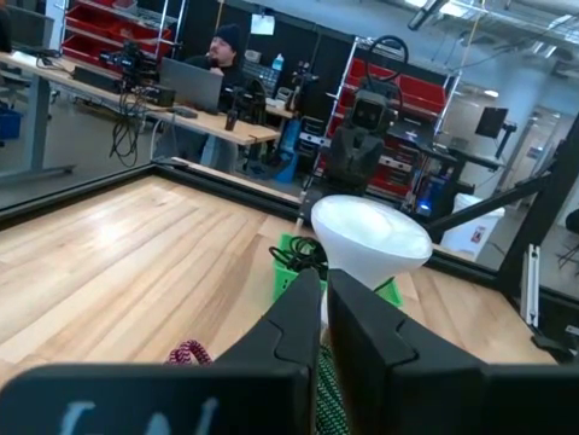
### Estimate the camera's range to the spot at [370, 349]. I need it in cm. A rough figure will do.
7 cm.

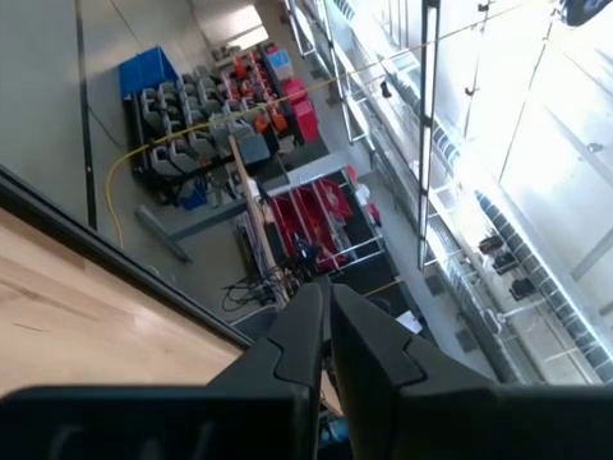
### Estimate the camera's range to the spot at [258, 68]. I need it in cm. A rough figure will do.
322 cm.

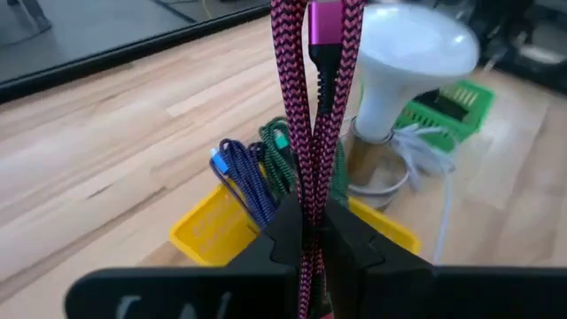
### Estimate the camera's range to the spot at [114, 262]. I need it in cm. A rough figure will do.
24 cm.

